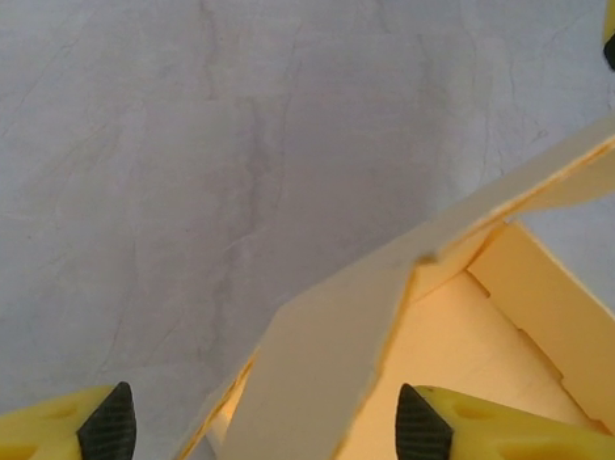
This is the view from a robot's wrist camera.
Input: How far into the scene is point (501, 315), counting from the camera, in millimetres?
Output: 251mm
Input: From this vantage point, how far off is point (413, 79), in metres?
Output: 0.33m
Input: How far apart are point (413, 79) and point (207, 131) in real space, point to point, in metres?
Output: 0.14m
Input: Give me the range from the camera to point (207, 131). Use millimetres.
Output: 276mm
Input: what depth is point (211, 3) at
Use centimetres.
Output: 34cm
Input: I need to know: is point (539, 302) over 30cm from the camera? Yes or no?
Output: no
